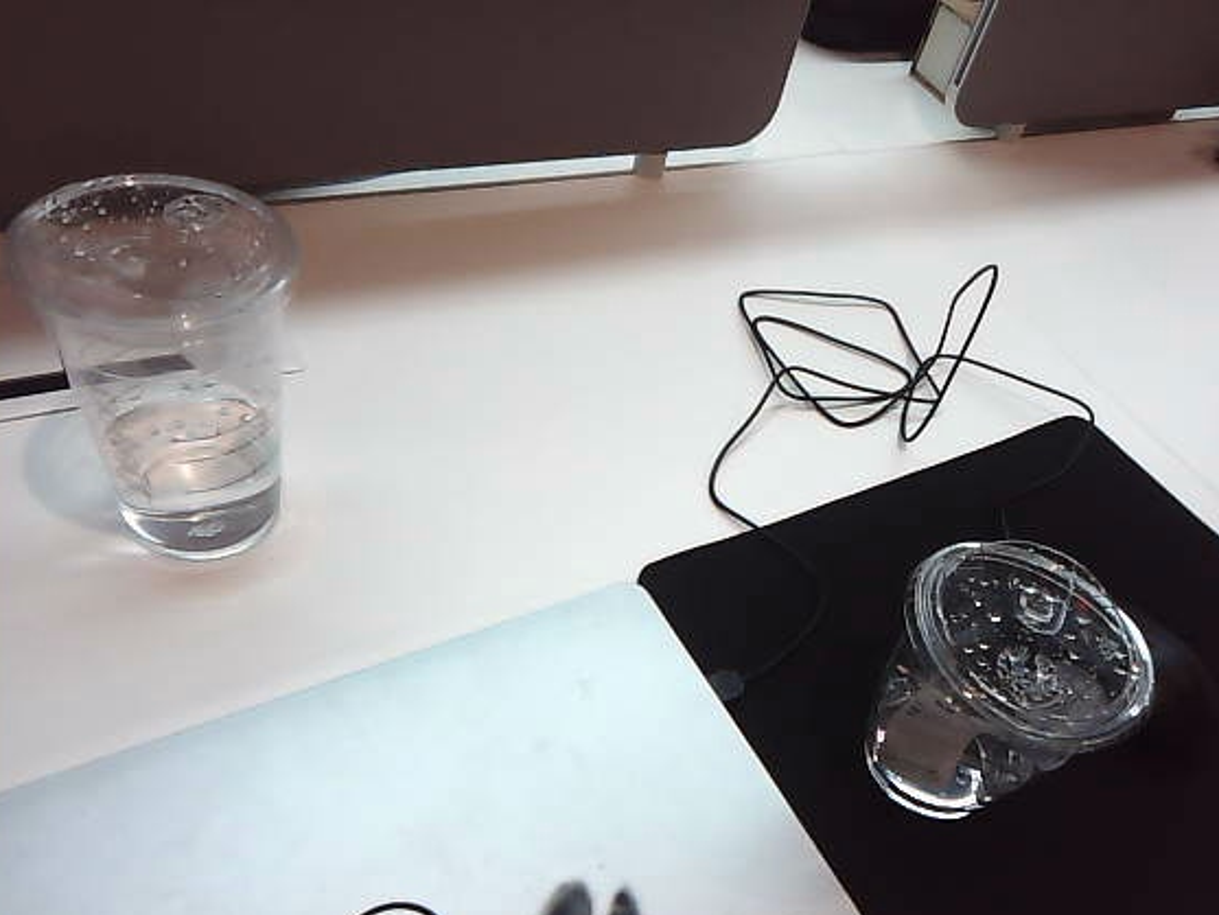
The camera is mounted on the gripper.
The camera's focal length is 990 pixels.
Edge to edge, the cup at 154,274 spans eighty-three millimetres.
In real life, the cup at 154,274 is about one hundred fifty-four millimetres long.
